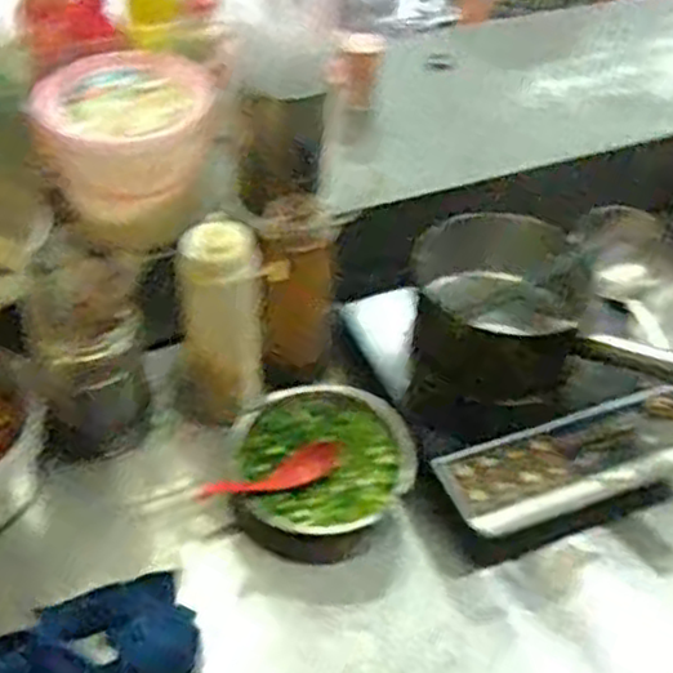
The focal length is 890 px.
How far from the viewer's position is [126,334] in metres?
0.795

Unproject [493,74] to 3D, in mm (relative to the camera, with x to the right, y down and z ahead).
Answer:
(208, -349, 1170)

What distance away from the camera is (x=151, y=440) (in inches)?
33.51

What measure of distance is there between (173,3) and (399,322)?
1.359 feet

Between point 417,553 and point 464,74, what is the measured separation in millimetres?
669

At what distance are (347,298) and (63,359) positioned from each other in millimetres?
286

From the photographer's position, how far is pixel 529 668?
29.25 inches

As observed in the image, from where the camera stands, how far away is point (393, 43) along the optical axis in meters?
1.204

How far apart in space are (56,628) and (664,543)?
53.3 centimetres

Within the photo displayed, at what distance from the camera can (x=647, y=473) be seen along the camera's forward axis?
819mm

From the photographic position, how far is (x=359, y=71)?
1.024 meters

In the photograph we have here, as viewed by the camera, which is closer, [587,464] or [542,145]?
[587,464]

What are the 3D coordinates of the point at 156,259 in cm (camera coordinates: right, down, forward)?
(-16.0, -6.9, 79.3)

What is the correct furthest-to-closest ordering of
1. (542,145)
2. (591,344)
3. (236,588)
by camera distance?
(542,145) > (591,344) > (236,588)

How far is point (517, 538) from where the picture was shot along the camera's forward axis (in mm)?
797

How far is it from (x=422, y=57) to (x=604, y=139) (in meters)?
0.266

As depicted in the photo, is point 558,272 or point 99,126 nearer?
point 99,126

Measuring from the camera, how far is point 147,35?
90.7 cm

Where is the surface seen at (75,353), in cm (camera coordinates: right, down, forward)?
(-22.8, 1.4, 78.4)

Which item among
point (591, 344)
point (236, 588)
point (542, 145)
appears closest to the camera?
point (236, 588)

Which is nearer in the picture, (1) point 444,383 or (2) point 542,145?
(1) point 444,383

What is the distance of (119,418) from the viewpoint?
0.829 m

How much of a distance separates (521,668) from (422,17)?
859 millimetres
